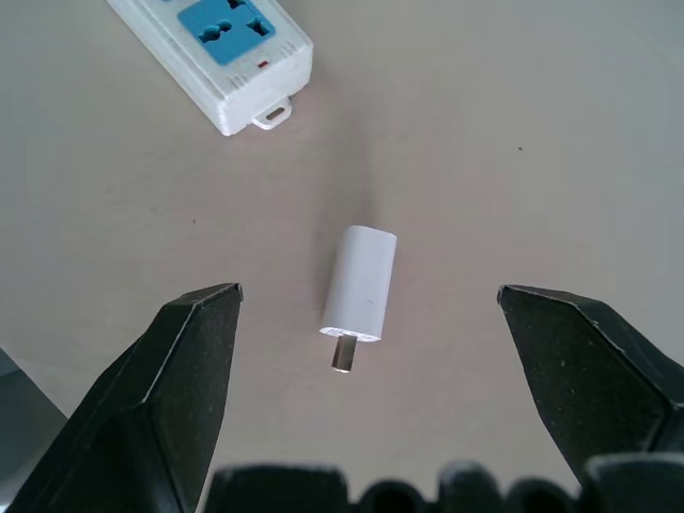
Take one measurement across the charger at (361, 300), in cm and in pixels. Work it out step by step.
Real span ≈ 2.7 cm
Edges: (328, 294), (385, 305)
Span in pixels = √((385 - 328)² + (305 - 294)²) = 58 px
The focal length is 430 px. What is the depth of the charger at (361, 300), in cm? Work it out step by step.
Depth = focal length · real span / span in pixels = 430 · 2.7 / 58 = 20.0 cm
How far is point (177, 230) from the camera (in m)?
0.214
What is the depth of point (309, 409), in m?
0.196
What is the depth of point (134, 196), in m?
0.215
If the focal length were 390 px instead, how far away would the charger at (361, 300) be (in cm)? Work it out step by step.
Depth = focal length · real span / span in pixels = 390 · 2.7 / 58 = 18.2 cm
